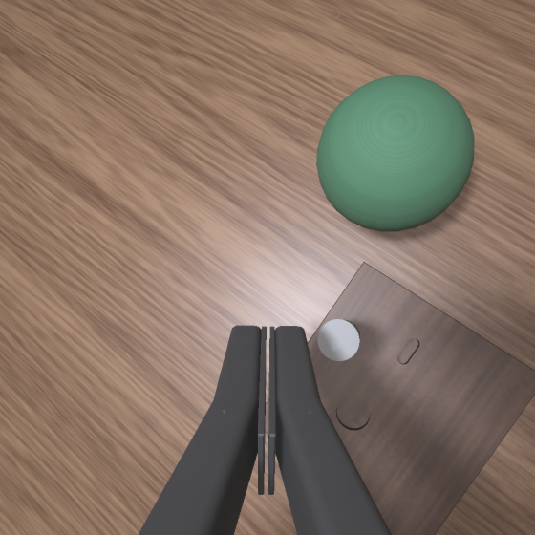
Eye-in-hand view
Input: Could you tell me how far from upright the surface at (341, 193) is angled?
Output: 27°.
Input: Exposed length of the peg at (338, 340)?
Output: 5.4 cm.
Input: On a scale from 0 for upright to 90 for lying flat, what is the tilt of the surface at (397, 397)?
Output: 90°.
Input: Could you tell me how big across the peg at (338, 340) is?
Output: 1.5 cm.
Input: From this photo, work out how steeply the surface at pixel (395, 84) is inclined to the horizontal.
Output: 34°.
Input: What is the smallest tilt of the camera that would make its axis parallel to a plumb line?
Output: 16°.
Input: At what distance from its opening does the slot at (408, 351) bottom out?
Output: 0.5 cm.
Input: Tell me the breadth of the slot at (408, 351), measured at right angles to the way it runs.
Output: 0.5 cm.
